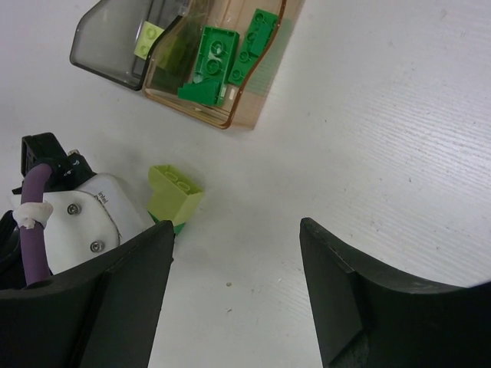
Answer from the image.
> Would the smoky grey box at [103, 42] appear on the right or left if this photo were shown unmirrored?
Left.
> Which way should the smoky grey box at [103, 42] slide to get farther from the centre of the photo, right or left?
Left.
